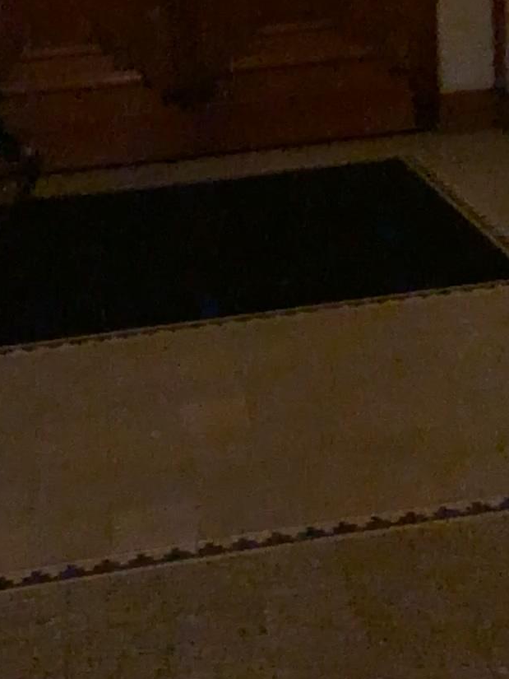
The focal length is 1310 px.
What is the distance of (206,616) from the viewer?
2.75 m

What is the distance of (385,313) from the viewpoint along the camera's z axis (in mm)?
4316

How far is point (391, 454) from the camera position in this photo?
11.0 feet

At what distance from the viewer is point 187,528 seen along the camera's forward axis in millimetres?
3109

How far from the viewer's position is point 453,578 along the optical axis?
2781 millimetres

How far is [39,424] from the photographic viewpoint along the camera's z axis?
3.76 m
